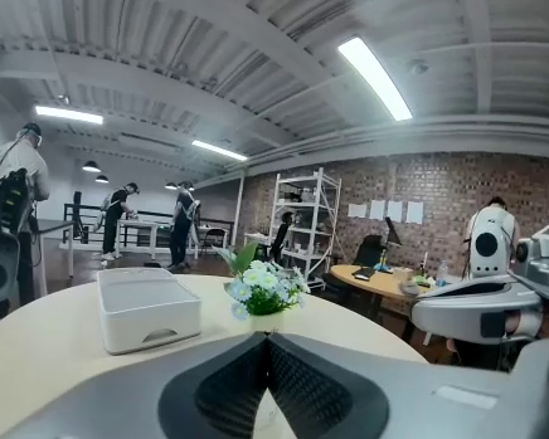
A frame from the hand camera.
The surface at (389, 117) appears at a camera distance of 2.54 m.
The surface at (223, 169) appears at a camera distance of 5.58 m.
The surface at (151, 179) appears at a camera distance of 4.80 m.
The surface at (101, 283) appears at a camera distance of 0.32 m.
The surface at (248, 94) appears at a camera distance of 2.71 m.
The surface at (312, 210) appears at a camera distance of 3.24 m.
